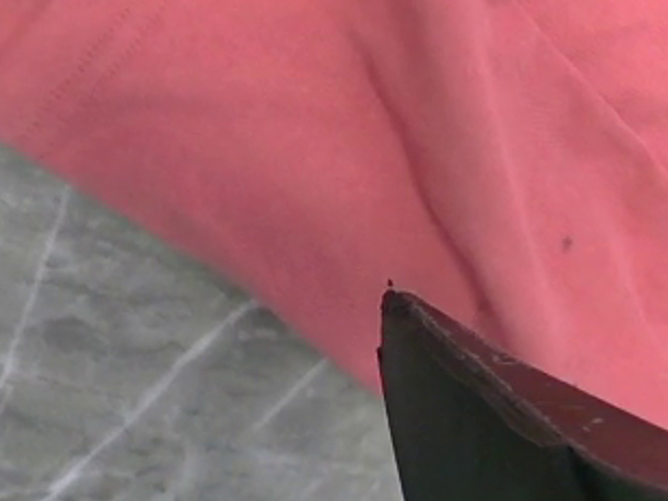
The spot at pixel <27, 341> sits 0.21 meters from the camera.
The spot at pixel <374, 11> sits 0.22 meters from the camera.
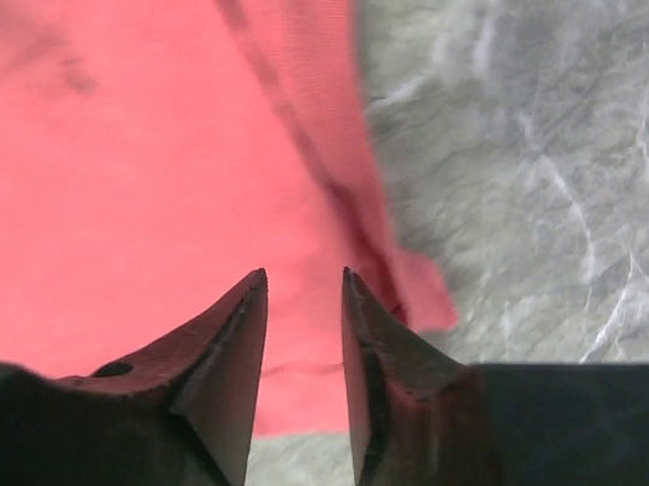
The spot at pixel <623, 190> sits 0.20 meters from the camera.
The spot at pixel <531, 199> sits 0.19 meters from the camera.
